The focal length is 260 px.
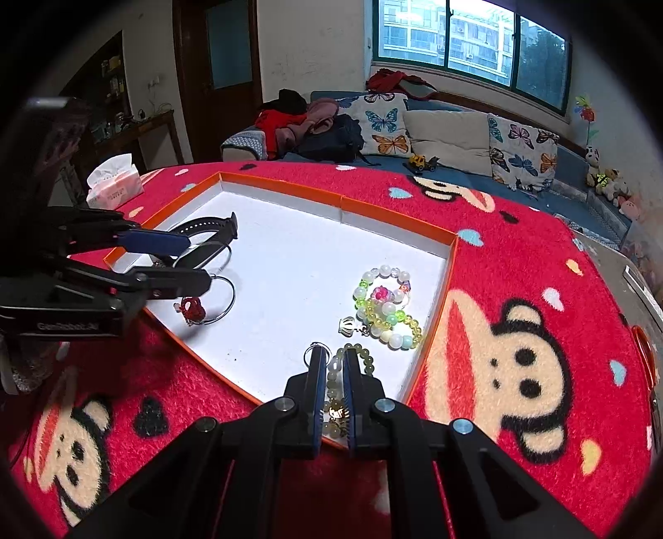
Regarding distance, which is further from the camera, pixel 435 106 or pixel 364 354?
pixel 435 106

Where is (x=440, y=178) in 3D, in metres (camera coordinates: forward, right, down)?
(1.170, 0.571, -0.570)

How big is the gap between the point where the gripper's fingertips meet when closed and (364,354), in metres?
0.038

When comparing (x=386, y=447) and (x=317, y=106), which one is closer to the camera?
(x=386, y=447)

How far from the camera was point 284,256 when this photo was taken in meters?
0.226

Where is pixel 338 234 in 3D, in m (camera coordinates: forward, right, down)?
(0.246, 0.006, -0.052)

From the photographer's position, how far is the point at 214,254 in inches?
8.82

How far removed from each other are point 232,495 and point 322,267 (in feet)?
0.619

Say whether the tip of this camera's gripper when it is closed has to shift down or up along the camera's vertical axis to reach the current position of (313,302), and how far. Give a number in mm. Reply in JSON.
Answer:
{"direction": "up", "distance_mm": 25}

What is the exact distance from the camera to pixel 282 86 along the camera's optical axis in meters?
1.479

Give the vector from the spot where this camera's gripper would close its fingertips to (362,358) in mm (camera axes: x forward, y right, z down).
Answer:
(32, 19, 10)

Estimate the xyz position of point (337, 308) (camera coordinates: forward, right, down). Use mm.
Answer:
(188, 4, 16)

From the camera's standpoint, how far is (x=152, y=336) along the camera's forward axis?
6.64 inches

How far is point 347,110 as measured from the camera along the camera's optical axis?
4.331 ft

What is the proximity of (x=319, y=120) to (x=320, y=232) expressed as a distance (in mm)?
1349

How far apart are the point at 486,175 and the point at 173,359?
1.735 meters

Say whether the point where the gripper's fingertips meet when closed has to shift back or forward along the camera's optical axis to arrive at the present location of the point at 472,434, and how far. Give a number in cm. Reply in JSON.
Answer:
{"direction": "back", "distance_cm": 7.0}

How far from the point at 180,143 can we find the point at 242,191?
2.543 metres

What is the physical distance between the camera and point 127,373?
14.4cm

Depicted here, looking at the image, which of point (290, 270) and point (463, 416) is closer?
point (463, 416)

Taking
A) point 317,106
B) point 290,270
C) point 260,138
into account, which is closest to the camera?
point 290,270

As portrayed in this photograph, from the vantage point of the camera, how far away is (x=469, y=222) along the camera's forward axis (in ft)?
0.886

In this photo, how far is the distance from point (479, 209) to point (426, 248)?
150mm

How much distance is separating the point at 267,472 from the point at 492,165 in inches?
71.06

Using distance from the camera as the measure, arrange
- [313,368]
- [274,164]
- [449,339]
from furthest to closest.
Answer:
[274,164], [449,339], [313,368]

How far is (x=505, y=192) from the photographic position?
44.78 inches

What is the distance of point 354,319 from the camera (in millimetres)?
183
